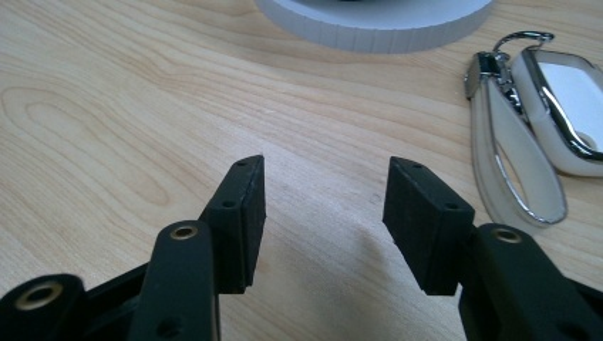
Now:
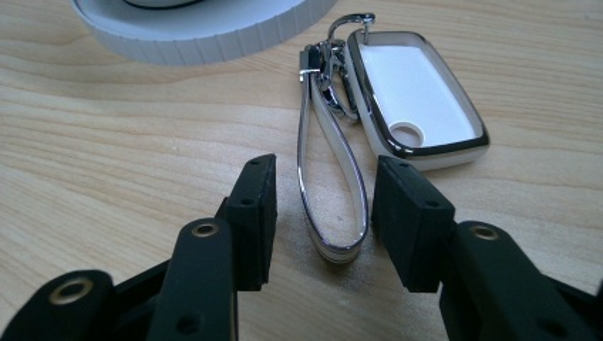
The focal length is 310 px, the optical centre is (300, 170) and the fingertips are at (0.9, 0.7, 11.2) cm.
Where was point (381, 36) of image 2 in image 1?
[548, 55]
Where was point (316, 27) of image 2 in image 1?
[471, 39]
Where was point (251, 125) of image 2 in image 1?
[421, 113]
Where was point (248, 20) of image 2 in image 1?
[422, 22]
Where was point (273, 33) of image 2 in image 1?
[438, 37]
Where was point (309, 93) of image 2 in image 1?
[487, 92]
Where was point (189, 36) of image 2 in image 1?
[371, 26]
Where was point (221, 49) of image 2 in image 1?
[391, 42]
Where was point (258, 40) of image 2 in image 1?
[424, 41]
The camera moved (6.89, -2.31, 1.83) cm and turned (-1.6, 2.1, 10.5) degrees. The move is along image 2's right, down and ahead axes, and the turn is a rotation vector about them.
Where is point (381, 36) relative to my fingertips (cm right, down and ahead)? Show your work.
Same point in image 1: (548, 55)
Lens distortion: small
Corrected for the turn = (548, 55) rotated by (1.6, -2.1, -10.5) degrees = (508, 6)
Parallax in x = 508 - 381 = 127 px
Pixels from centre = 508 - 300 = 208 px
Depth = (focal length × move right - pixels from centre × move ahead) / parallax = (310 × 6.89 - 208 × 1.83) / 127 = (2135.9 - 380.64) / 127 = 1755.26 / 127 = 13.8 cm
Right of the camera = (x - centre x) × depth / focal length = (381 - 300) × 13.8 / 310 = 3.6 cm
Down from the camera = (y - centre y) × depth / focal length = (36 - 170) × 13.8 / 310 = -6.0 cm
From the fingertips = (right, down, depth) - fingertips = (3.6, -6.0, 13.8) - (0.9, 0.7, 11.2) = (2.7, -6.7, 2.6) cm
Is that point where the fingertips would close? no
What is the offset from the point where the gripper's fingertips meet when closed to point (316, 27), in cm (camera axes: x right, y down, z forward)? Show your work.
Same point in image 1: (471, 39)
Lens distortion: small
Corrected for the turn = (471, 39) rotated by (1.6, -2.1, -10.5) degrees = (432, 3)
Parallax in x = 432 - 316 = 116 px
Pixels from centre = 432 - 300 = 132 px
Depth = (focal length × move right - pixels from centre × move ahead) / parallax = (310 × 6.89 - 132 × 1.83) / 116 = (2135.9 - 241.56) / 116 = 1894.34 / 116 = 16.3 cm
Right of the camera = (x - centre x) × depth / focal length = (316 - 300) × 16.3 / 310 = 0.8 cm
Down from the camera = (y - centre y) × depth / focal length = (27 - 170) × 16.3 / 310 = -7.5 cm
From the fingertips = (right, down, depth) - fingertips = (0.8, -7.5, 16.3) - (0.9, 0.7, 11.2) = (-0.1, -8.2, 5.1) cm
Is that point where the fingertips would close? no
